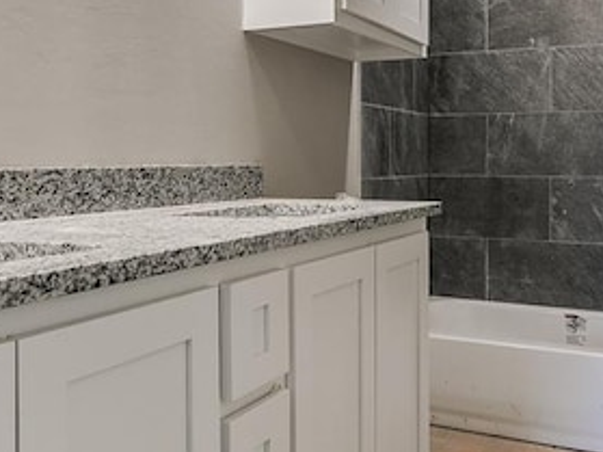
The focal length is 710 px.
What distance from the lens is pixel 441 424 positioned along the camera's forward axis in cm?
284

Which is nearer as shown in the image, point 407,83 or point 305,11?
point 305,11

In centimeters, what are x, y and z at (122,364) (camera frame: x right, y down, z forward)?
(-21, 16, 91)

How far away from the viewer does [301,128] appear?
2297mm

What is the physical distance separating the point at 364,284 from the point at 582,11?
218 cm

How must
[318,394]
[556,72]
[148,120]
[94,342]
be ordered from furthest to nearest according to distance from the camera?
1. [556,72]
2. [148,120]
3. [318,394]
4. [94,342]

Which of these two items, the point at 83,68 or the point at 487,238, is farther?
the point at 487,238

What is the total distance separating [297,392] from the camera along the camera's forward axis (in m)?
1.28

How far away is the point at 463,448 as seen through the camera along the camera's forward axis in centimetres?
264

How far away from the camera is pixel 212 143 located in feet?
6.31

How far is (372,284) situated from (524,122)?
1.99 m

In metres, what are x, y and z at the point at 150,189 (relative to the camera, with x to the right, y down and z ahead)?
(-0.35, -0.09, 1.71)

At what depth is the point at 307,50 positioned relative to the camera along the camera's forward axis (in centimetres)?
230

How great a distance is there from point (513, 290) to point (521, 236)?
26 cm

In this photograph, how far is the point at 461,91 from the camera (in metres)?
3.35

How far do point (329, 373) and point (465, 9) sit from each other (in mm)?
2442

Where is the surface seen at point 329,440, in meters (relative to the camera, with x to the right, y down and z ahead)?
(0.06, 0.40, 1.40)

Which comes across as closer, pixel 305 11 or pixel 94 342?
pixel 94 342

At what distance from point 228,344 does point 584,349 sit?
2.12 meters

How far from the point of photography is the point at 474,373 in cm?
275

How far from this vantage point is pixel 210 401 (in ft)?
3.48

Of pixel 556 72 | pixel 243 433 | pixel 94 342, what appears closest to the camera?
pixel 94 342

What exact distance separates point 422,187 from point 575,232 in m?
0.74
